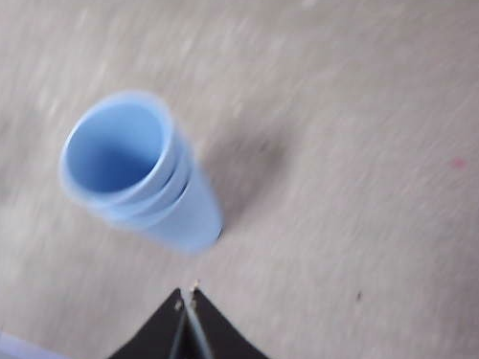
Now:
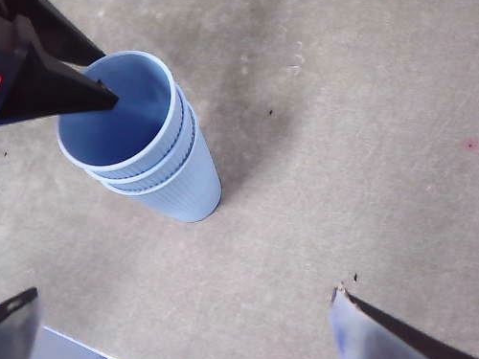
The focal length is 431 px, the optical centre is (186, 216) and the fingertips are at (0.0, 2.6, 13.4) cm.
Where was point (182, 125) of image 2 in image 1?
[179, 157]
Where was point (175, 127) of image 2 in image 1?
[172, 159]
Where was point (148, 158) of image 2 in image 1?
[149, 188]
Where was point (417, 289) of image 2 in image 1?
[420, 304]
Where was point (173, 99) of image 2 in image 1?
[168, 133]
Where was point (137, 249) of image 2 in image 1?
[144, 282]
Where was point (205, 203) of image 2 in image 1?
[207, 234]
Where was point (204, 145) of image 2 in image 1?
[203, 178]
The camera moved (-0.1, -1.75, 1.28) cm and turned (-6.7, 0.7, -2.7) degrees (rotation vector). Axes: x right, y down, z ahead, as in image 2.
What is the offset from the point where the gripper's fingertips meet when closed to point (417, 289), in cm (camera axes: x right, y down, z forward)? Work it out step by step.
In image 1: (420, 304)
Lens distortion: small
Corrected for the turn = (420, 304) rotated by (6.7, -0.7, 2.7) degrees = (406, 263)
Parallax in y = 263 - 289 = -26 px
Pixels from centre = 263 - 216 = 47 px
Depth = (focal length * move down - pixels from centre * move ahead) / parallax = (431 * (-1.75) - 47 * 1.28) / (-26) = (-754.25 - 60.16) / (-26) = -814.41 / (-26) = 31.3 cm
Right of the camera ≈ 16.6 cm
Down from the camera ≈ 5.3 cm
From the fingertips = (right, down, depth) - fingertips = (16.6, 5.3, 31.3) - (0.0, 2.6, 13.4) = (16.6, 2.7, 17.9) cm
Between the fingers? no
